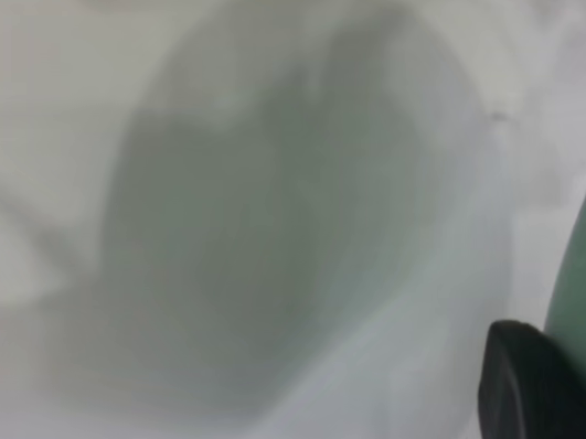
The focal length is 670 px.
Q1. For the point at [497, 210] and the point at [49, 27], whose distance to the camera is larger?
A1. the point at [497, 210]

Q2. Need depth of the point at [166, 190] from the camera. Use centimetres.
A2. ~20.2 centimeters

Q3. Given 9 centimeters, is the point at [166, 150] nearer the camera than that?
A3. no

